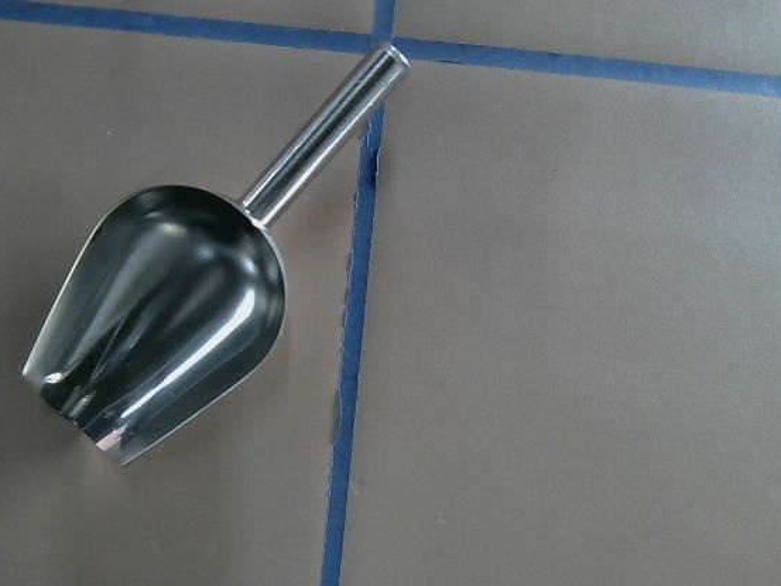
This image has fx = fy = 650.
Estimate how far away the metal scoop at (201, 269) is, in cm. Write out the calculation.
Real span ≈ 23.3 cm
Edge pixels: (59, 412), (407, 64)
Span in pixels = √((407 - 59)² + (412 - 64)²) = 492 px
Distance = focal length × real span / span in pixels = 650 × 23.3 / 492 = 30.8 cm
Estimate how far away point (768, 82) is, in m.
0.335
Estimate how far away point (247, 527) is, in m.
0.347
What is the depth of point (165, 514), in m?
0.346
